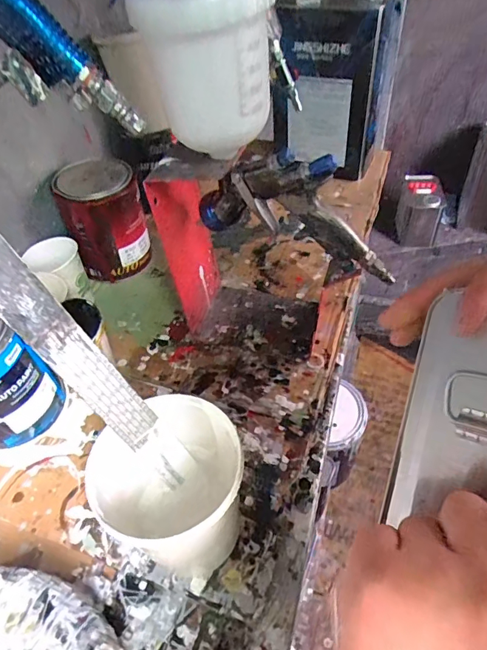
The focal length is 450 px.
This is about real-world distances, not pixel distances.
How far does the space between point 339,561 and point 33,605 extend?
104.9 cm

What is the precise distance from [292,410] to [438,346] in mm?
241

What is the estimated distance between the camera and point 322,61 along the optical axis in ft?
2.263

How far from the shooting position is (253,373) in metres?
0.523

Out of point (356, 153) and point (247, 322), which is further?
point (356, 153)

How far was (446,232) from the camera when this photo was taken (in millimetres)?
1453

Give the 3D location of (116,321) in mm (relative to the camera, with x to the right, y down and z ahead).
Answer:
(-167, -5, 591)

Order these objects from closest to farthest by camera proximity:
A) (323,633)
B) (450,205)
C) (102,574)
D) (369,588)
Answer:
(369,588) → (102,574) → (323,633) → (450,205)

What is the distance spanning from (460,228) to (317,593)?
46.06 inches

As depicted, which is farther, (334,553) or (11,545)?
(334,553)

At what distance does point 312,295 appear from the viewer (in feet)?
1.989

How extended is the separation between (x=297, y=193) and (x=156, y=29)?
17.2 centimetres

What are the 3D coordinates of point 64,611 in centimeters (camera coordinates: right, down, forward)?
(-12.6, 20.2, 31.7)

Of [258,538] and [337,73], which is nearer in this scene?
[258,538]

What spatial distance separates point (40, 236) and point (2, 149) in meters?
0.118

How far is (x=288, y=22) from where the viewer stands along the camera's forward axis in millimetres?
666

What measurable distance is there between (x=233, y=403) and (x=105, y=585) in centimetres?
20.6

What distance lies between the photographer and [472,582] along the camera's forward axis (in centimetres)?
17.0

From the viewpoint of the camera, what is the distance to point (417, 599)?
0.555 ft

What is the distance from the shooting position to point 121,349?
55.7 centimetres

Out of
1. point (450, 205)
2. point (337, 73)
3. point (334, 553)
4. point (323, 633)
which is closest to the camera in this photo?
point (337, 73)

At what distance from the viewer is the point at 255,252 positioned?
668 mm

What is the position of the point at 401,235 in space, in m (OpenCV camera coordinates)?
(0.511, -0.290, 1.460)
